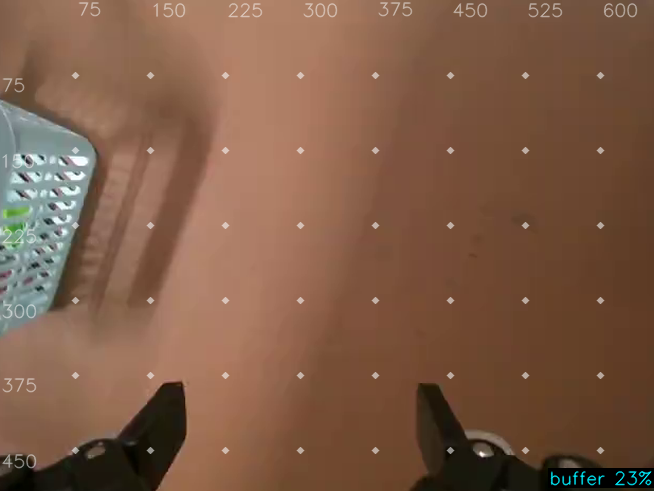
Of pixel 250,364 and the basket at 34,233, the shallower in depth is the basket at 34,233.
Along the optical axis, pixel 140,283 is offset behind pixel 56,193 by 0.075 meters.
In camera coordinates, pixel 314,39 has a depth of 0.471 meters.
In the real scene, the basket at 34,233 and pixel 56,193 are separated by 0.051 meters, point to point.
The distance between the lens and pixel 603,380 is 0.495 meters.
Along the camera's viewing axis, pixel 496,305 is 0.495 meters out.
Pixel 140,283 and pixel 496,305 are 0.456 meters apart.
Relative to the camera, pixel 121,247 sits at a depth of 0.536 meters.
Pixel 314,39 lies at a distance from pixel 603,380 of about 0.534 meters.
